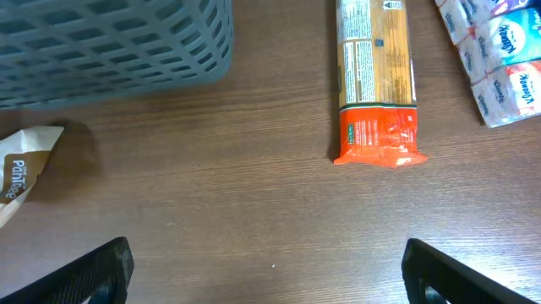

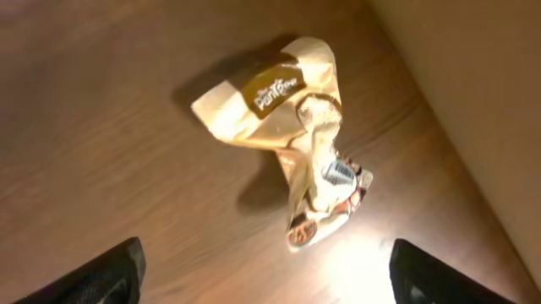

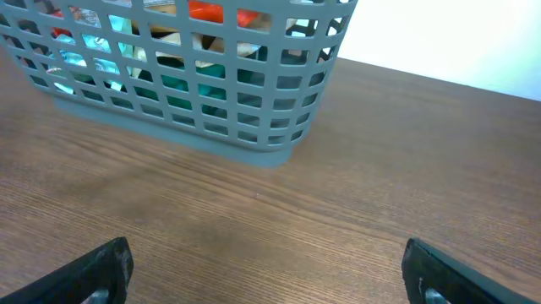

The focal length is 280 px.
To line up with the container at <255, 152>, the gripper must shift left.
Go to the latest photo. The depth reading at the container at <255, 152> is 29.6 centimeters.
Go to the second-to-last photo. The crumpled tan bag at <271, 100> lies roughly 21.1 centimeters from the fingertips.
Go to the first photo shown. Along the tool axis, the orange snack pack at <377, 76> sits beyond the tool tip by 25.1 centimeters.
